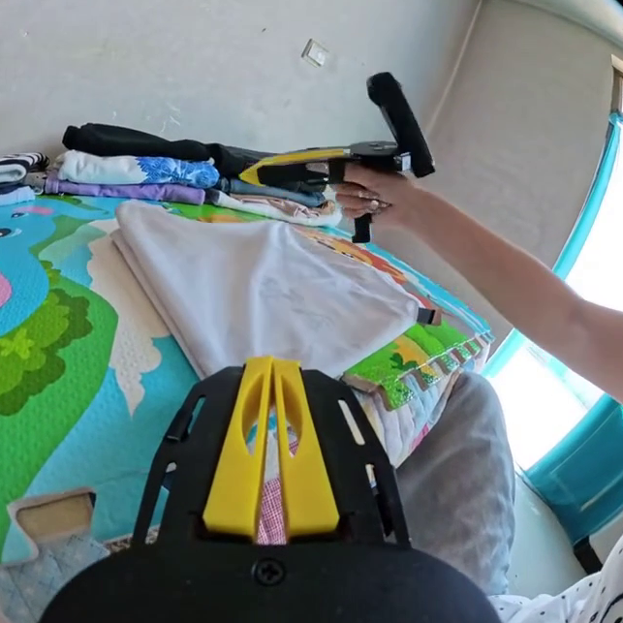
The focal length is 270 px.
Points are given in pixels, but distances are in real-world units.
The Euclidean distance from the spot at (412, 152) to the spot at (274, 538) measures 380 mm.
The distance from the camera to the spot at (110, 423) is 108 mm.
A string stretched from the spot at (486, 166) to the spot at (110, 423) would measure 1934 mm.
